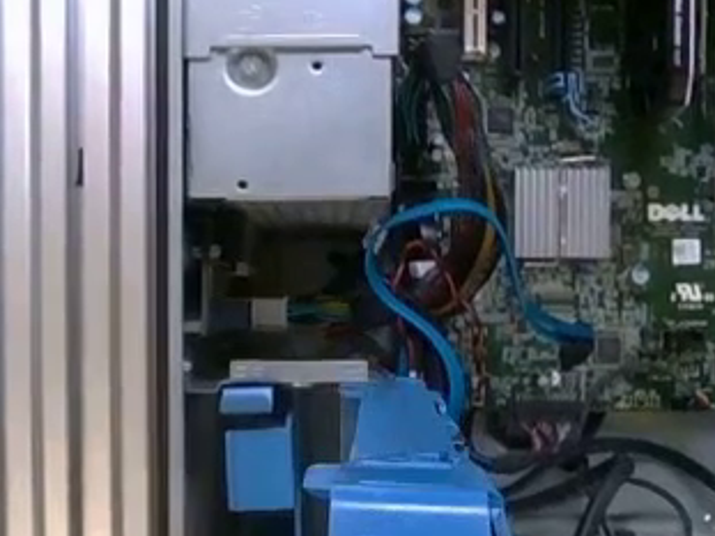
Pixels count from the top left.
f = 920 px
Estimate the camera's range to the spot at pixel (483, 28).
Roughly 41.8 cm from the viewpoint.
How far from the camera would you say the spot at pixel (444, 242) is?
Approximately 38.5 cm.
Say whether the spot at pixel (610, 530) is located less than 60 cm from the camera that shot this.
Yes
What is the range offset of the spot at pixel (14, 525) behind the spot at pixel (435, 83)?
The gap is 6.5 cm.
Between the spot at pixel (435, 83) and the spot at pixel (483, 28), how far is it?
Roughly 7.1 cm in a straight line.
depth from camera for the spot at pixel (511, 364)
The depth is 42.5 cm.
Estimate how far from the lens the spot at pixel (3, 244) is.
The camera is 43.3 cm from the spot at pixel (3, 244).
